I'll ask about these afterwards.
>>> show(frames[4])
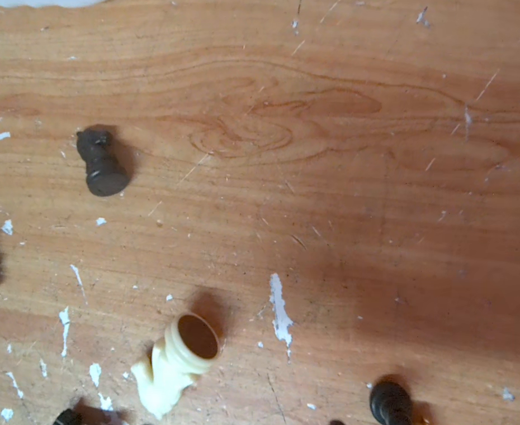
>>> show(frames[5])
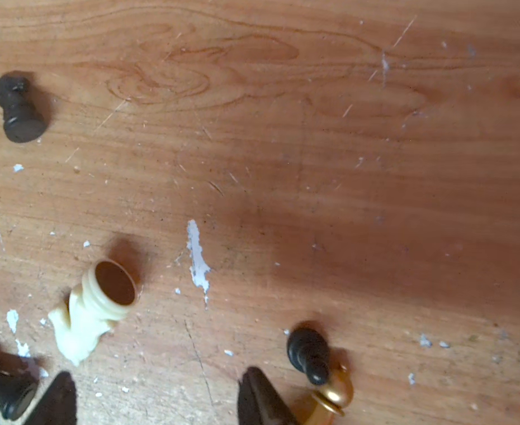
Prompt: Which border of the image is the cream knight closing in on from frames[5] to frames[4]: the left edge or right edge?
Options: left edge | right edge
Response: right edge

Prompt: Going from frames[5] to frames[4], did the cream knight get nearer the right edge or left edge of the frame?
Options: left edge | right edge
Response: right edge

